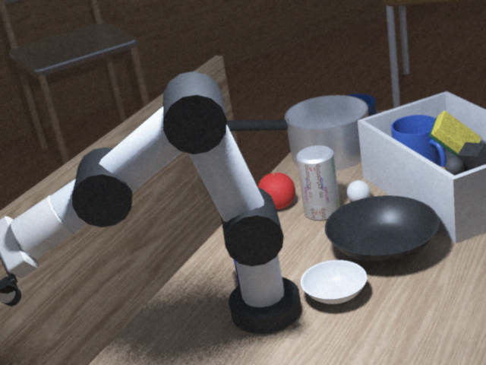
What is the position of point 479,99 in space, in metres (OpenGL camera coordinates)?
(0.962, 0.335, -3.250)

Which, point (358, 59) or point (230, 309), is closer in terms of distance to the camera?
point (230, 309)

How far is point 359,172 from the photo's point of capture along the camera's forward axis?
158.0 centimetres

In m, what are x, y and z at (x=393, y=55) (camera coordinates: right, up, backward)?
(0.603, 0.506, -3.200)

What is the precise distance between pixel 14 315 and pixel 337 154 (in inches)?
26.92

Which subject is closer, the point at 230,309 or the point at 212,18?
the point at 230,309

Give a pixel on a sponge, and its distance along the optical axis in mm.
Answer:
(452, 133), 1411 mm

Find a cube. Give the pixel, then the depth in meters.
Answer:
[472,155], 1.351 meters

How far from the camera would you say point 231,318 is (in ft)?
3.981

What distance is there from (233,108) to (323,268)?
2366 mm

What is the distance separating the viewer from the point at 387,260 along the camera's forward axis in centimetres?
125.1

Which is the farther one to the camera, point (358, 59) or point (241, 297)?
point (358, 59)

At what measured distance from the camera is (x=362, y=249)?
52.50 inches

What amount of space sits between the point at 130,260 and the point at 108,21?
220.8 centimetres

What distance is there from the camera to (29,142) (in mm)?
3605

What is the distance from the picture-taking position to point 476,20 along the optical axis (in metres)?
4.116

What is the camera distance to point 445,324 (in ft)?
3.735

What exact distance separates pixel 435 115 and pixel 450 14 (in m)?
2.902

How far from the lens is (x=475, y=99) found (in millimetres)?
3255
